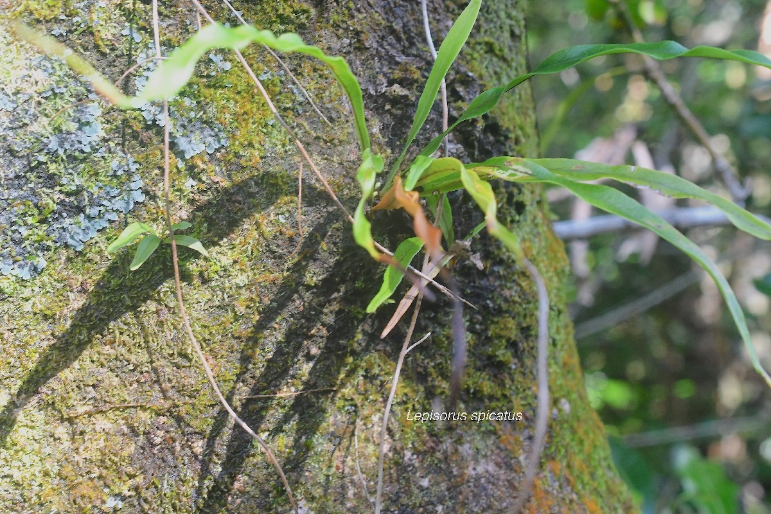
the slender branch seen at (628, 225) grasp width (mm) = 21
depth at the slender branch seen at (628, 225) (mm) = 598
